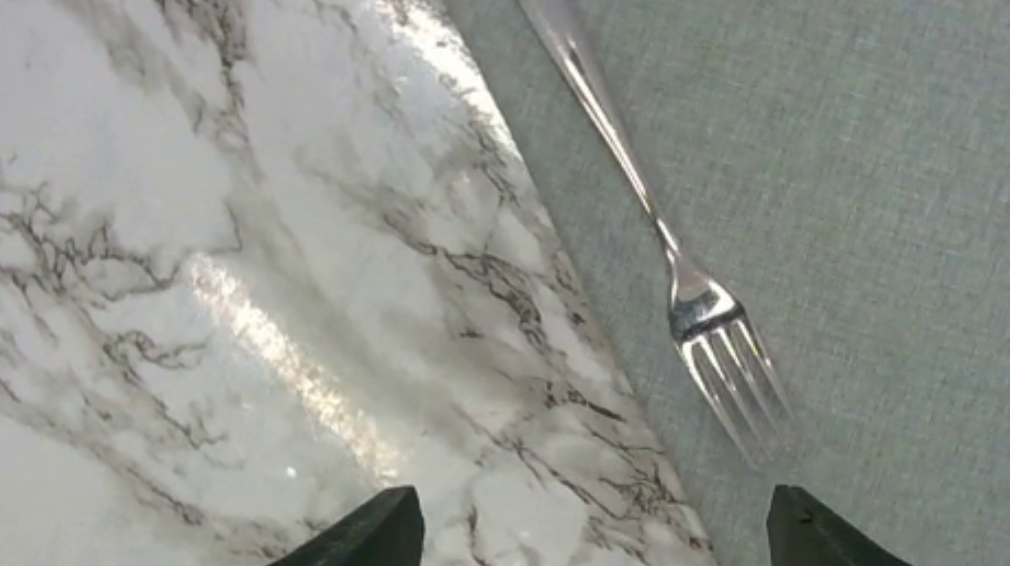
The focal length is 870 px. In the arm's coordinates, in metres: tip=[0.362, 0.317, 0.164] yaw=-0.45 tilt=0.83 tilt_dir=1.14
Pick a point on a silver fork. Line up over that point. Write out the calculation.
Silver fork: pixel (642, 194)
Where the gripper would land: (615, 435)
Error right in the image ≈ 0.010 m
Error up in the image ≈ 0.079 m
Image right, in the arm's axes = (cos(yaw), sin(yaw)) = (cos(-0.45), sin(-0.45)) = (0.900, -0.435)
Image up, in the arm's axes = (-sin(yaw), cos(yaw)) = (0.435, 0.900)
Move = error right * image right + error up * image up = 0.010 * (0.900, -0.435) + 0.079 * (0.435, 0.900) = (0.043, 0.067) m
Goal = tip + move = (0.362, 0.317) + (0.043, 0.067) = (0.405, 0.384) m
Length of the move = sqrt(0.043^2 + 0.067^2) = 0.080 m
Lined up to begin with (within 0.02 m)? 0.080 >= 0.02, so no
